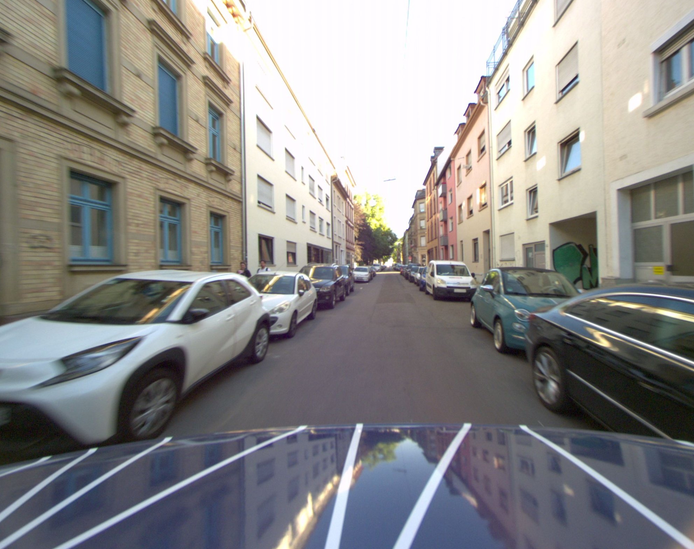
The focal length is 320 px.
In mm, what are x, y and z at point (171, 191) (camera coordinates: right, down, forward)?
(-4714, -2265, 8779)

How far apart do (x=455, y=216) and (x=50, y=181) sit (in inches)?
1092

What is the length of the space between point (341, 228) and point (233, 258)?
27.9 metres

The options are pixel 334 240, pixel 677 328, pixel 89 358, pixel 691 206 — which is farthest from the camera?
pixel 334 240

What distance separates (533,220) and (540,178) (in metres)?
1.77

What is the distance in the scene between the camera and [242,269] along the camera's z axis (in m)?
11.1

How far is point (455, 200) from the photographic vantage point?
28533mm

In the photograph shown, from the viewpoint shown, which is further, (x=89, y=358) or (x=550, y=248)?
(x=550, y=248)

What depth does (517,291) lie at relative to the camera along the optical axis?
7.37m

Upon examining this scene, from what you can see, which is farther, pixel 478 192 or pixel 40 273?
pixel 478 192

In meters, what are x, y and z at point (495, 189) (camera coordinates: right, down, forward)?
(8.48, -4.80, 17.53)

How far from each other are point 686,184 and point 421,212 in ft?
196

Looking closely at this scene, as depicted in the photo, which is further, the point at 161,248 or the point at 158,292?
the point at 161,248

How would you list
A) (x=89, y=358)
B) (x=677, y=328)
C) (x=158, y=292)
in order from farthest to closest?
(x=158, y=292) → (x=89, y=358) → (x=677, y=328)

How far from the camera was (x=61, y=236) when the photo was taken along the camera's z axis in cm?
592

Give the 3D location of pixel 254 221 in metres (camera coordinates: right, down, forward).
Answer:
(-3.98, -2.33, 14.04)

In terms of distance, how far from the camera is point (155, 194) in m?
8.20

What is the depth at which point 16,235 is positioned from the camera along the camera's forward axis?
5.25m

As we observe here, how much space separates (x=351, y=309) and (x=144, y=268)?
6.85 m

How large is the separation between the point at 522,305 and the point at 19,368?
631 cm

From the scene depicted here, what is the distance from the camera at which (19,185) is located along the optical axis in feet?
17.3

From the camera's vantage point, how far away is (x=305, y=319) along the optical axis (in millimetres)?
8615

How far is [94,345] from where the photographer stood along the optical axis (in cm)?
314
